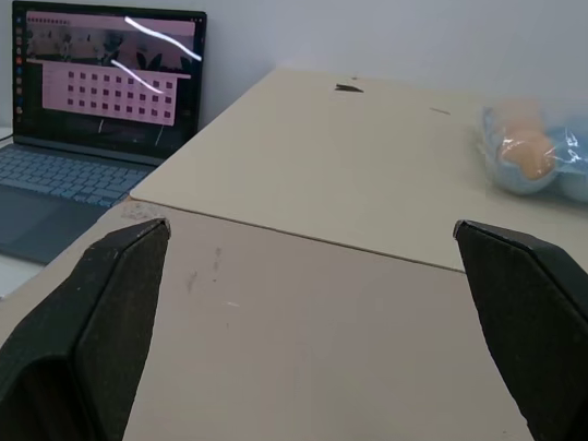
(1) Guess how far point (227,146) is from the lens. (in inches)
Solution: 15.5
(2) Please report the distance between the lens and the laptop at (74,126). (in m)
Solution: 0.655
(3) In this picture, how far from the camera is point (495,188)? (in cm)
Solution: 36.6
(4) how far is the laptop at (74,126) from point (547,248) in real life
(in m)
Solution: 0.712
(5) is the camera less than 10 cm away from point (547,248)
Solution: Yep.
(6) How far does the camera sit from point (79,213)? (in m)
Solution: 0.523
